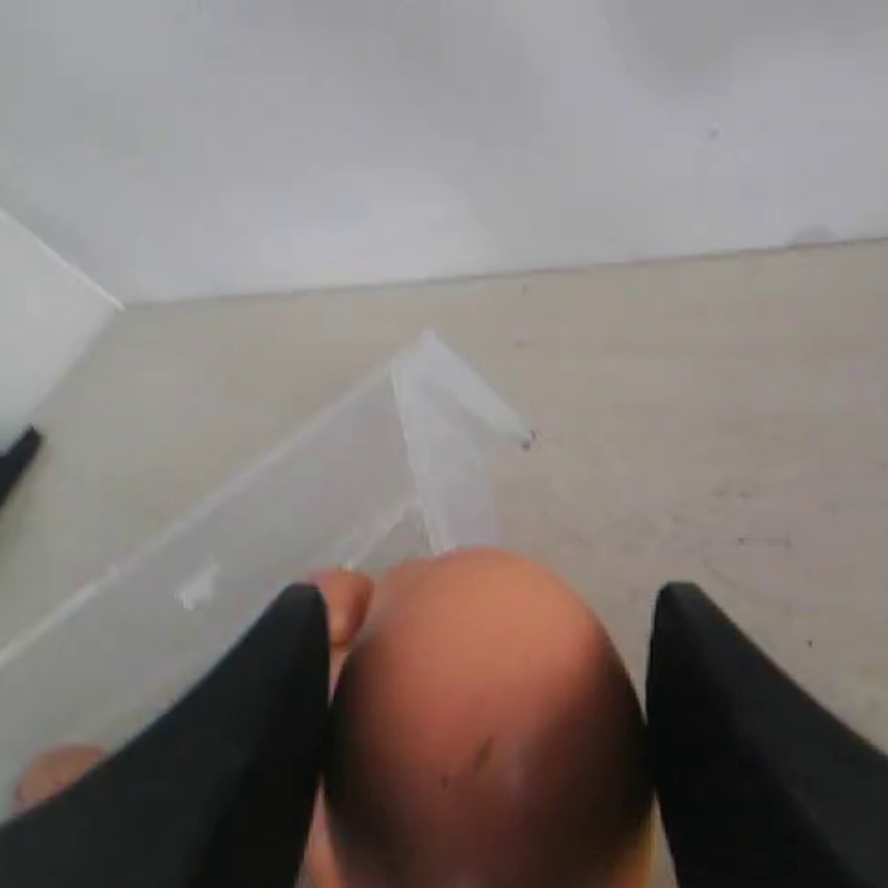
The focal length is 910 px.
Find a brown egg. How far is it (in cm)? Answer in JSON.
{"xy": [486, 761], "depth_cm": 9.8}
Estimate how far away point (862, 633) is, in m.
0.26
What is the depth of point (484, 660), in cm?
10.5
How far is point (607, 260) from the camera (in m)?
0.46
